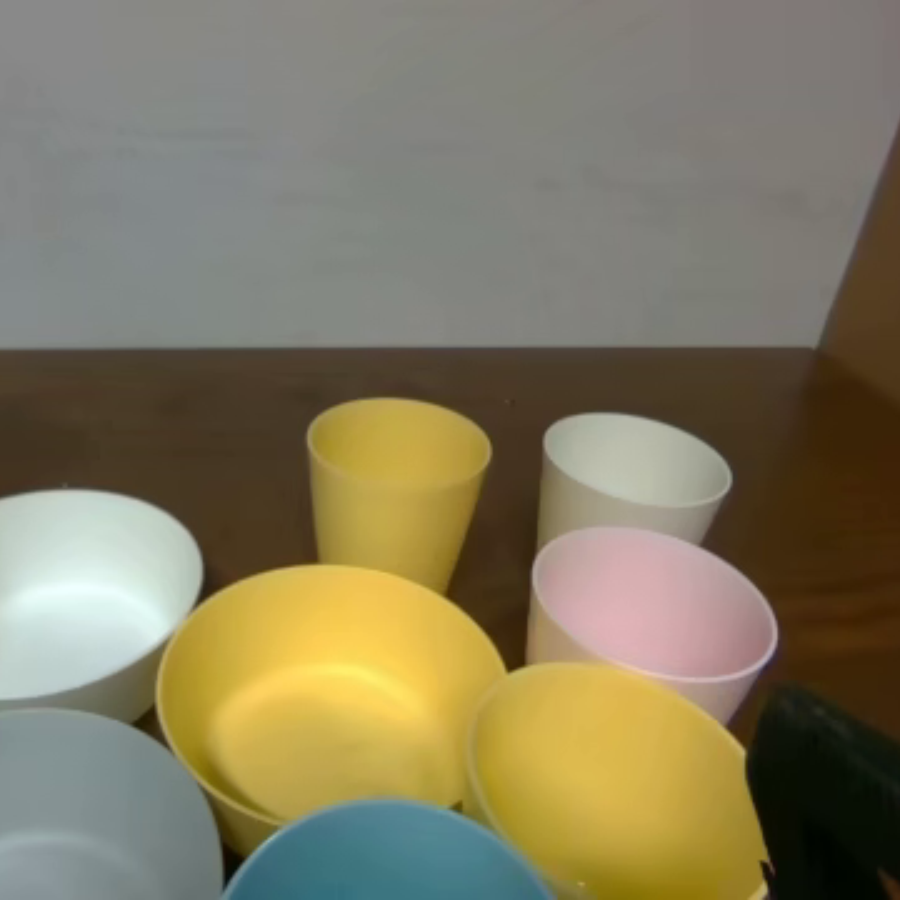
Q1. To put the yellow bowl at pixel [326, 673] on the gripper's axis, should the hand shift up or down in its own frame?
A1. The gripper should go down.

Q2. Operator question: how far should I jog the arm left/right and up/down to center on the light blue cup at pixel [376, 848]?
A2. Shift it 0.2 in right and 3.8 in down.

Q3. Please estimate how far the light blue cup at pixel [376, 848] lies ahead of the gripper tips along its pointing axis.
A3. Around 2.5 in forward.

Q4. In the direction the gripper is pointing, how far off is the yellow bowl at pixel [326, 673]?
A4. 7.6 in or so.

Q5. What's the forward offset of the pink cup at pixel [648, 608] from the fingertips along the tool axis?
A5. 7.2 in.

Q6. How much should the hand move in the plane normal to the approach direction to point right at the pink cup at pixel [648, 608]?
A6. You'd move 4.4 in right and 4.4 in down.

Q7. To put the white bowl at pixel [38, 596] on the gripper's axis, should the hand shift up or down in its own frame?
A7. The gripper should go down.

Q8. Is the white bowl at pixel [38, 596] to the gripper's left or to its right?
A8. Left for the white bowl at pixel [38, 596].

